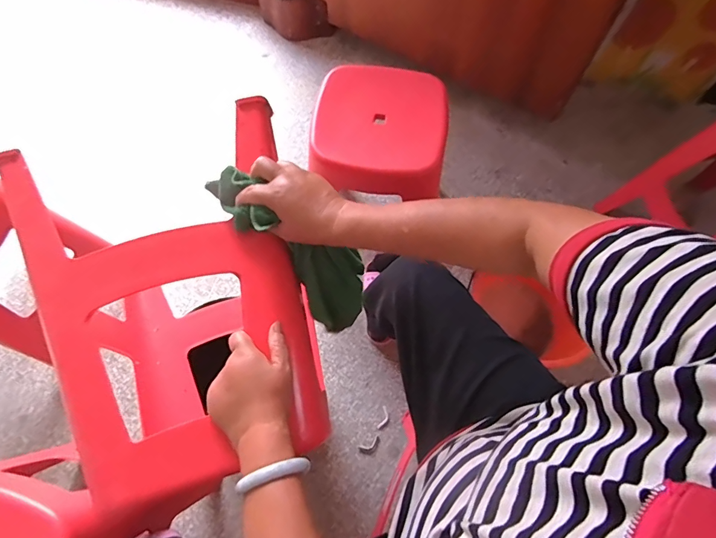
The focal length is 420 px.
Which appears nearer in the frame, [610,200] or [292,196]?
[292,196]

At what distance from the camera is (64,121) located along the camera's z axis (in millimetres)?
1504

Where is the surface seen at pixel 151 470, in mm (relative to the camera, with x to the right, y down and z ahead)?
(-227, 221, 455)

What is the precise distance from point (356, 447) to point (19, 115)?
1.646 metres

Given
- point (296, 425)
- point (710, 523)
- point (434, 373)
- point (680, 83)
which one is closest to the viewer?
point (710, 523)

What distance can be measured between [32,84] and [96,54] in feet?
0.857

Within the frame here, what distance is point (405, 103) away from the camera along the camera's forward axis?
90.7 centimetres

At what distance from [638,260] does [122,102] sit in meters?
1.841

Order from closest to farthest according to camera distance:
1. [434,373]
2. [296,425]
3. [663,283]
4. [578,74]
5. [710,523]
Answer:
[710,523] → [663,283] → [296,425] → [434,373] → [578,74]

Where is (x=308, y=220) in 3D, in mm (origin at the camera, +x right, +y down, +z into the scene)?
(-58, -57, 487)

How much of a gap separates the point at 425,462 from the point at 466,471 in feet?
0.310

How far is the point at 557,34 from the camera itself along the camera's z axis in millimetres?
1486

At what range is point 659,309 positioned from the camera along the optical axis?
249 mm

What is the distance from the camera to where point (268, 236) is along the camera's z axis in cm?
55.2

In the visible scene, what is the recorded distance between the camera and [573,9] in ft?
4.519

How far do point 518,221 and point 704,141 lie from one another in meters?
0.807

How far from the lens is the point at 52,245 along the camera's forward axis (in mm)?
520

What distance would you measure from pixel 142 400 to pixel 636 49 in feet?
5.745

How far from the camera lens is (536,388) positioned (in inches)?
22.92

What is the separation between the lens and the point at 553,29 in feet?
4.856

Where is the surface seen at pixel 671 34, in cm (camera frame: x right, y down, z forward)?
(97.9, -73.2, 130.0)

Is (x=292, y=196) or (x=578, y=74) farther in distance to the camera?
(x=578, y=74)

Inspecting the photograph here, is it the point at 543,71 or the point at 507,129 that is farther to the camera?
the point at 543,71
